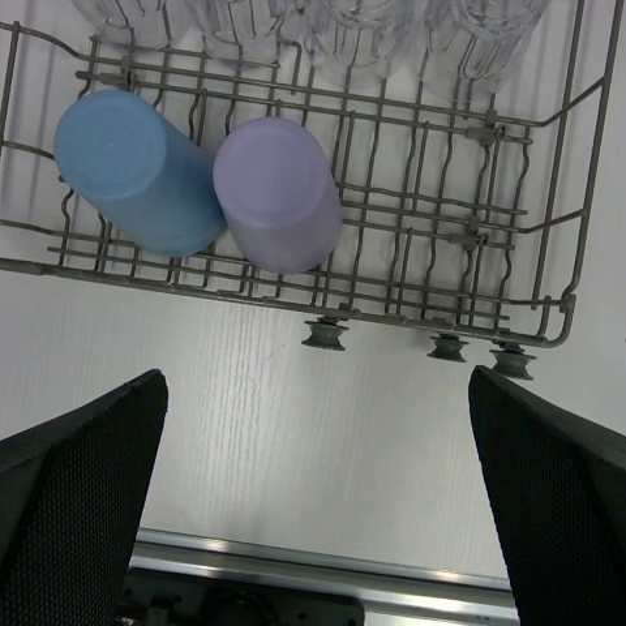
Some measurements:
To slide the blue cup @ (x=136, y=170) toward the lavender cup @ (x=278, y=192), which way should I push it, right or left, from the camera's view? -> right
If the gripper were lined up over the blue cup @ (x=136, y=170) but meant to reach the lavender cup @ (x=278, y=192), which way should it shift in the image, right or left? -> right
